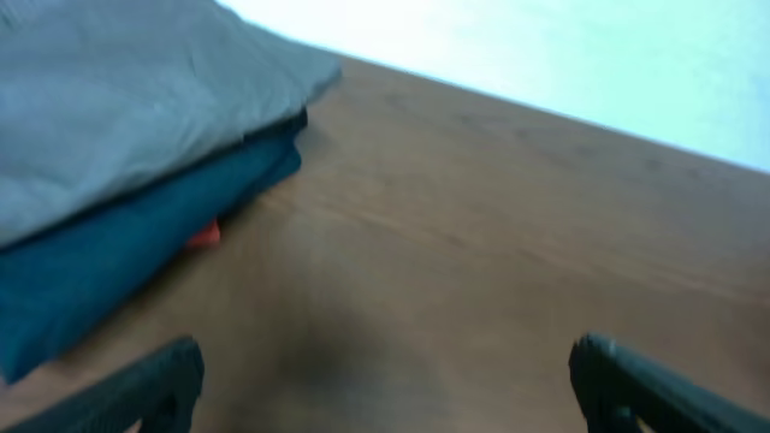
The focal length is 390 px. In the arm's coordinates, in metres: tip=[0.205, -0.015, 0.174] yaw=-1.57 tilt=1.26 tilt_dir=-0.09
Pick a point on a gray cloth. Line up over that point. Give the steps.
Gray cloth: at (142, 79)
Spot straight below the gripper: below the picture
Offset right in the picture ≈ -0.134 m
Offset up in the picture ≈ 0.170 m
Picture right, in the arm's axes = (cos(yaw), sin(yaw)) = (cos(-1.57), sin(-1.57)) = (0.001, -1.000)
Picture up, in the arm's axes = (-sin(yaw), cos(yaw)) = (1.000, 0.001)
Move = offset right * picture right + offset up * picture up = -0.134 * (0.001, -1.000) + 0.170 * (1.000, 0.001) = (0.170, 0.134) m
Target = tip + move = (0.205, -0.015) + (0.170, 0.134) = (0.375, 0.119) m
Length of the move = sqrt(0.170^2 + 0.134^2) = 0.216 m
Already lined up (within 0.02 m)? 0.216 >= 0.02, so no
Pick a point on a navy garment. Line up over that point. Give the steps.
Navy garment: at (73, 271)
Spot straight below the gripper: below the picture
Offset right in the picture ≈ -0.137 m
Offset up in the picture ≈ 0.078 m
Picture right, in the arm's axes = (cos(yaw), sin(yaw)) = (cos(-1.57), sin(-1.57)) = (0.001, -1.000)
Picture up, in the arm's axes = (-sin(yaw), cos(yaw)) = (1.000, 0.001)
Move = offset right * picture right + offset up * picture up = -0.137 * (0.001, -1.000) + 0.078 * (1.000, 0.001) = (0.078, 0.137) m
Target = tip + move = (0.205, -0.015) + (0.078, 0.137) = (0.283, 0.122) m
Length of the move = sqrt(0.078^2 + 0.137^2) = 0.158 m
Already lined up (within 0.02 m)? 0.158 >= 0.02, so no
